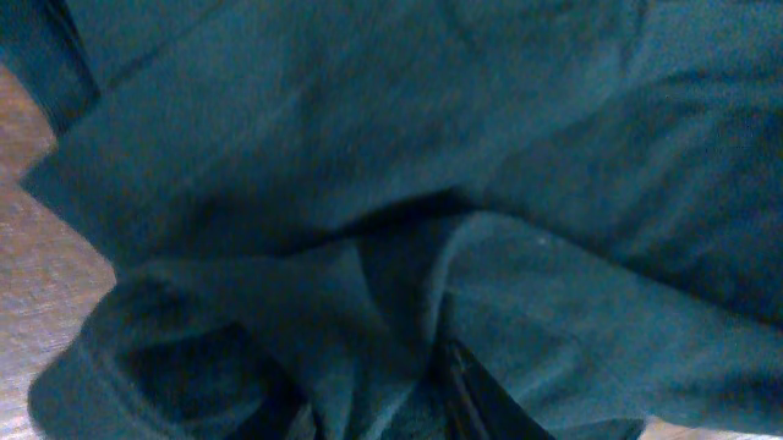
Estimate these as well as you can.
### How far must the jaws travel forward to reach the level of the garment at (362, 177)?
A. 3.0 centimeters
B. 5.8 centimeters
A

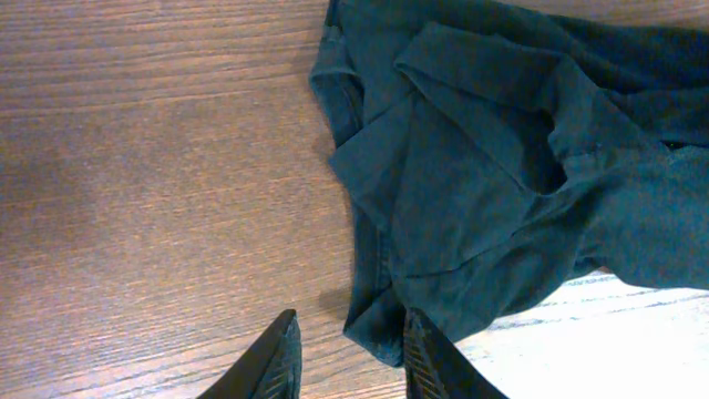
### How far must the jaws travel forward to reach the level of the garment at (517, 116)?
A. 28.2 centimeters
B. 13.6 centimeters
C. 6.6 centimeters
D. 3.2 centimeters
B

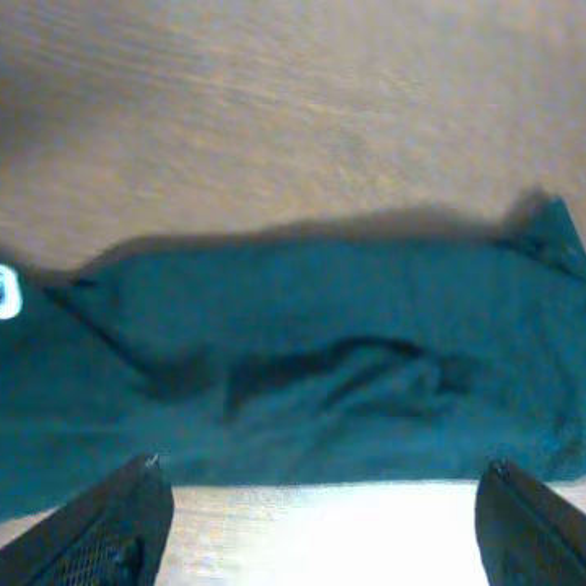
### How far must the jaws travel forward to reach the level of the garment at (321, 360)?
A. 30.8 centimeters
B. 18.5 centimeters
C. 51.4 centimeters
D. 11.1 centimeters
B

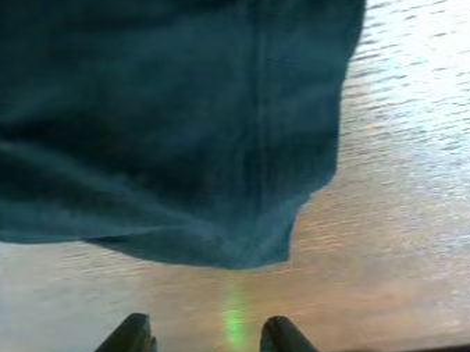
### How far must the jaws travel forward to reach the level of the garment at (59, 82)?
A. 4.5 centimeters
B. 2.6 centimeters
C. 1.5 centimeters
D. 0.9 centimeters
A

